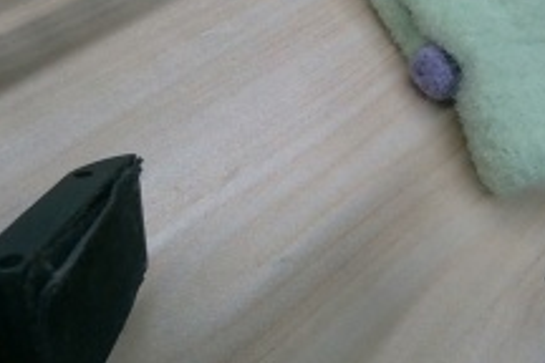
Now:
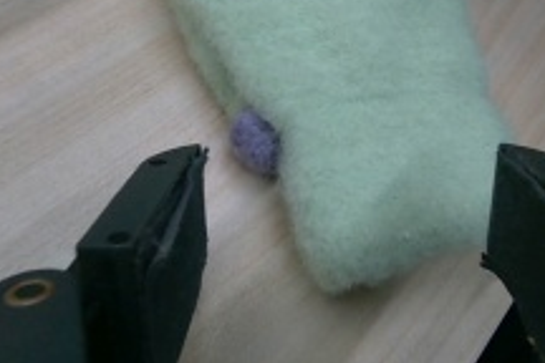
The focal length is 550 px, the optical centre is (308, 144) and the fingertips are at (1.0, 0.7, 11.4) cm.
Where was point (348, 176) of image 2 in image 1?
[521, 101]
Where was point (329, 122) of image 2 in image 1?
[503, 57]
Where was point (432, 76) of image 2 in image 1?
out of view
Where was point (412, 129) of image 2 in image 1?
out of view
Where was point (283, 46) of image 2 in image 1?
out of view
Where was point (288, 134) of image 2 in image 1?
[470, 65]
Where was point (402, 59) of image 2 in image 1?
out of view
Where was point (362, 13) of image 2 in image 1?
out of view
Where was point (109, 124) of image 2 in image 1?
[309, 52]
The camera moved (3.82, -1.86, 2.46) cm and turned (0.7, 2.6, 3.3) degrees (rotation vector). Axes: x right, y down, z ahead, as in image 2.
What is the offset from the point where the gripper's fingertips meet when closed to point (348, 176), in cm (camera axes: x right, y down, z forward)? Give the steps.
In image 1: (521, 101)
Lens distortion: small
Corrected for the turn = (521, 101) rotated by (-0.7, -2.6, -3.3) degrees = (490, 97)
Disparity in x = 490 - 348 = 142 px
Pixels from centre = 490 - 308 = 182 px
Depth = (focal length · move right - pixels from centre · move ahead) / disparity = (550 · 3.82 - 182 · 2.46) / 142 = (2101 - 447.72) / 142 = 1653.28 / 142 = 11.6 cm
Right of the camera = (x - centre x) · depth / focal length = (348 - 308) · 11.6 / 550 = 0.8 cm
Down from the camera = (y - centre y) · depth / focal length = (176 - 144) · 11.6 / 550 = 0.7 cm
Offset = (right, down, depth) - fingertips = (0.8, 0.7, 11.6) - (1.0, 0.7, 11.4) = (-0.2, 0.0, 0.2) cm
If I closed now, would that point be between the fingertips? yes
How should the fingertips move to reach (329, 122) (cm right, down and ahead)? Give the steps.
In image 1: (503, 57)
Lens distortion: small
Corrected for the turn = (503, 57) rotated by (-0.7, -2.6, -3.3) degrees = (470, 55)
Disparity in x = 470 - 329 = 141 px
Pixels from centre = 470 - 308 = 162 px
Depth = (focal length · move right - pixels from centre · move ahead) / disparity = (550 · 3.82 - 162 · 2.46) / 141 = (2101 - 398.52) / 141 = 1702.48 / 141 = 12.1 cm
Right of the camera = (x - centre x) · depth / focal length = (329 - 308) · 12.1 / 550 = 0.5 cm
Down from the camera = (y - centre y) · depth / focal length = (122 - 144) · 12.1 / 550 = -0.5 cm
Offset = (right, down, depth) - fingertips = (0.5, -0.5, 12.1) - (1.0, 0.7, 11.4) = (-0.5, -1.2, 0.7) cm
If I closed now, would that point be between the fingertips? maybe
